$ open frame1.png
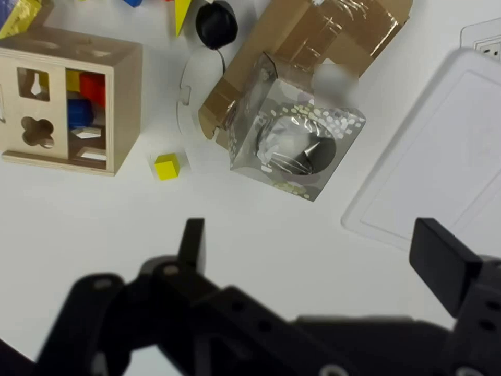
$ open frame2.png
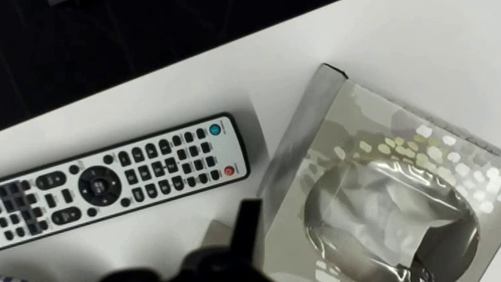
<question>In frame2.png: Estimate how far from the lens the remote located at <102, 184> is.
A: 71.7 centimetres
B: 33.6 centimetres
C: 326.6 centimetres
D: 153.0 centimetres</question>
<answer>B: 33.6 centimetres</answer>
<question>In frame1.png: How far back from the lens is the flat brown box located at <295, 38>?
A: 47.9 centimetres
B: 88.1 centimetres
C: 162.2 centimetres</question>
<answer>A: 47.9 centimetres</answer>
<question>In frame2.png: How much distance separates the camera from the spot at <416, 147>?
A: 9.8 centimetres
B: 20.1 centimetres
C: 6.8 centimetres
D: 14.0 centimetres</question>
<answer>B: 20.1 centimetres</answer>
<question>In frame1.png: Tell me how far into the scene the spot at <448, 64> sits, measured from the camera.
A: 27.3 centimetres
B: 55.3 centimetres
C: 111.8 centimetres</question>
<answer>B: 55.3 centimetres</answer>
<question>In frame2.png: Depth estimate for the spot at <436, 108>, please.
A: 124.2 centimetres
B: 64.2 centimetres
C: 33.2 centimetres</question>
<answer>C: 33.2 centimetres</answer>
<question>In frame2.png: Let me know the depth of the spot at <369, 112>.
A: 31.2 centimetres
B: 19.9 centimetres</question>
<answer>B: 19.9 centimetres</answer>
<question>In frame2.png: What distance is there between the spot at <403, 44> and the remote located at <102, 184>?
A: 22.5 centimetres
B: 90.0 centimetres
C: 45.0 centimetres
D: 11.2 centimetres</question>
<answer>A: 22.5 centimetres</answer>
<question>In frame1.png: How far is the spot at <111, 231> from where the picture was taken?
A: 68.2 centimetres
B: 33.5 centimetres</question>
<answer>A: 68.2 centimetres</answer>
